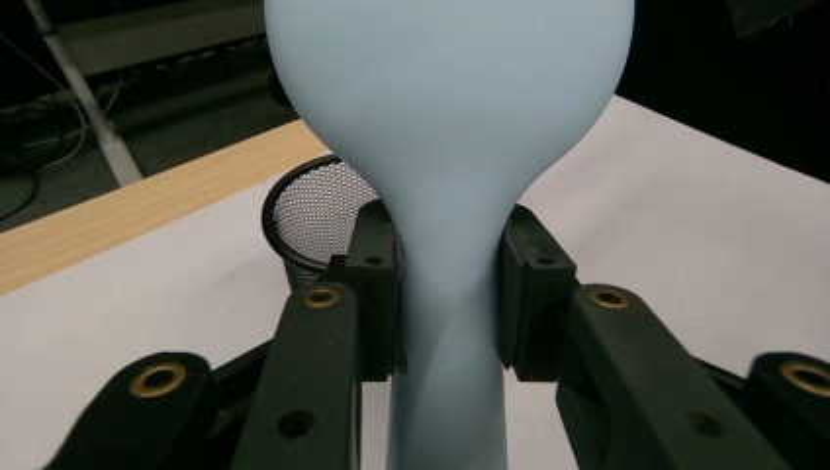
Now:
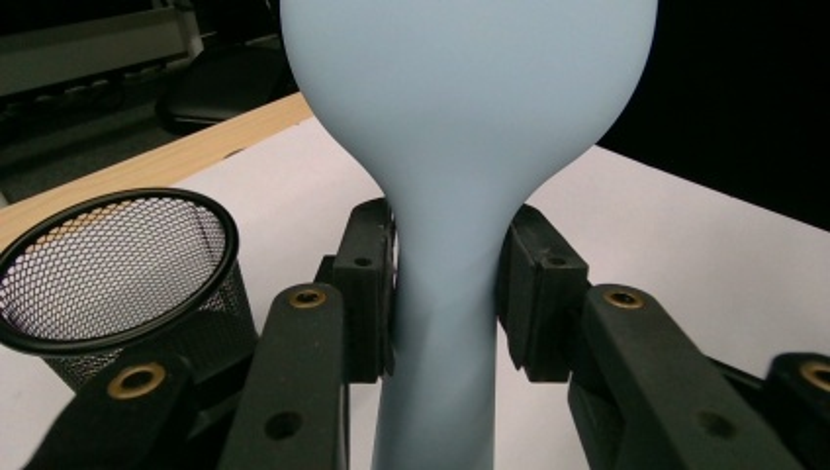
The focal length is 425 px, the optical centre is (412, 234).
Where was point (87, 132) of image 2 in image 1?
[195, 99]
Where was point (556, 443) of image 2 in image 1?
hidden
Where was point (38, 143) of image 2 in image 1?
[156, 108]
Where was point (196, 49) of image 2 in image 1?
hidden
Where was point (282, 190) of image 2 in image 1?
hidden
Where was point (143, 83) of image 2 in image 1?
[244, 56]
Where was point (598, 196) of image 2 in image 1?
[725, 192]
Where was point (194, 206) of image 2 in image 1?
hidden
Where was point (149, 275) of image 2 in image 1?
[344, 225]
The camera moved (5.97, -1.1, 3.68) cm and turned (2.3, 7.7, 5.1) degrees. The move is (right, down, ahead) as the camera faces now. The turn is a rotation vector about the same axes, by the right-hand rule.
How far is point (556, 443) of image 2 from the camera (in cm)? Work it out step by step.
Same point in image 1: hidden, so can't triangulate
Estimated depth ~ 22.3 cm
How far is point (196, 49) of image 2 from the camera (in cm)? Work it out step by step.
Same point in image 1: hidden, so can't triangulate
Estimated depth ~ 149.7 cm
